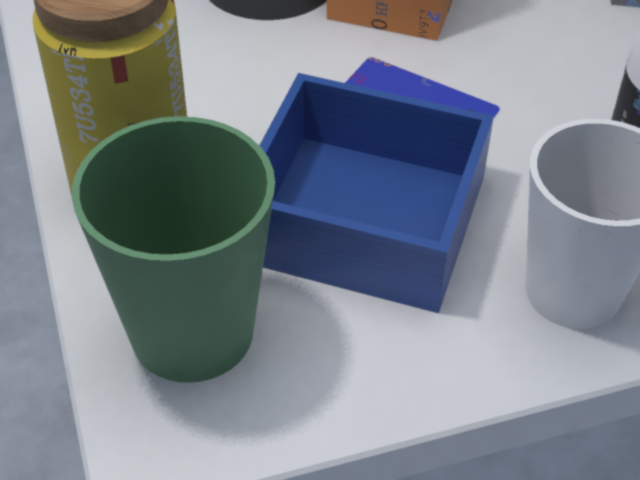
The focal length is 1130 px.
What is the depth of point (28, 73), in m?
0.653
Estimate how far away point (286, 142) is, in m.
0.579
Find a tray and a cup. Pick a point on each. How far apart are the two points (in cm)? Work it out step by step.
Tray: at (374, 184), depth ≈ 59.0 cm
Cup: at (179, 212), depth ≈ 51.3 cm
Difference in the image plane ≈ 9.4 cm
Depth difference = 59.0 − 51.3 = 7.7 cm
Distance = √(difference in the image plane² + depth difference²) = √(9.4² + 7.7²) = 12.2 cm
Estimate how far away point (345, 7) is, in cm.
67.8
